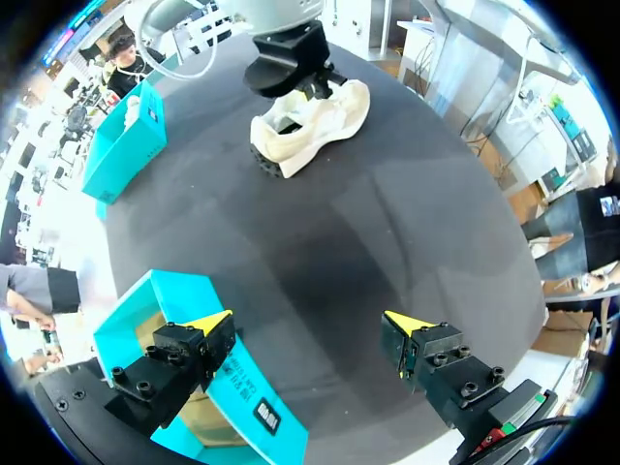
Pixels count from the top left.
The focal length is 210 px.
How far do you reckon the surface at (475, 262) is from the surface at (395, 162)? I need it in m.
Answer:
roughly 0.253 m
Tell me the distance between the surface at (333, 387) and the surface at (249, 228). I need it in m.
Answer:
roughly 0.321 m
The surface at (334, 61) — depth? I need it in m.
Answer:
roughly 0.447 m
What is the direct line distance between the surface at (294, 303) and the surface at (334, 61)? I need it in m.
Answer:
roughly 0.660 m
Find the depth of the surface at (249, 228). I need it in m.
Answer:
roughly 0.356 m
